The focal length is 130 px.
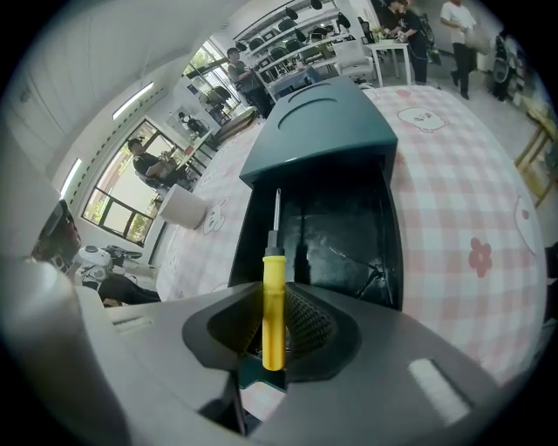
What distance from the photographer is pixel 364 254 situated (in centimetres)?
9.7

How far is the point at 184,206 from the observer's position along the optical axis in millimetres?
259

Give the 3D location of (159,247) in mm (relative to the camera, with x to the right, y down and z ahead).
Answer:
(-3718, 873, 3390)

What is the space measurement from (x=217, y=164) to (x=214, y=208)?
0.776 ft

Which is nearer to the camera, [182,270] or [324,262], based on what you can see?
[324,262]

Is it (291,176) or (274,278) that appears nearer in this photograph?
(274,278)

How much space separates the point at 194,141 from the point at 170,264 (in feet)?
6.825

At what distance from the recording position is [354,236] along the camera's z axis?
10.6cm

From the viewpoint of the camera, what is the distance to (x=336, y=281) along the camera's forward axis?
10.1 cm

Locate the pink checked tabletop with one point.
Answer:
(462, 199)

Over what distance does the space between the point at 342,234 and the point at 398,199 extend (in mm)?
70

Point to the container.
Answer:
(344, 230)

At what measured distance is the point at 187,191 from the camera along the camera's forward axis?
0.905 feet

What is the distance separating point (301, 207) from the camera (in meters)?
0.148

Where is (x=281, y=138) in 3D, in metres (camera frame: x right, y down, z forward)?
(0.006, -0.092, 0.136)

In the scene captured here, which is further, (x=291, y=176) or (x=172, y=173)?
(x=172, y=173)

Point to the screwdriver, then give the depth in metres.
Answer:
[273,297], 0.094 metres

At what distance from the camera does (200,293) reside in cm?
20.0

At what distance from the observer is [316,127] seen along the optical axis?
0.112m

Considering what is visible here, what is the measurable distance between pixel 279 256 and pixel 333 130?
0.119 metres
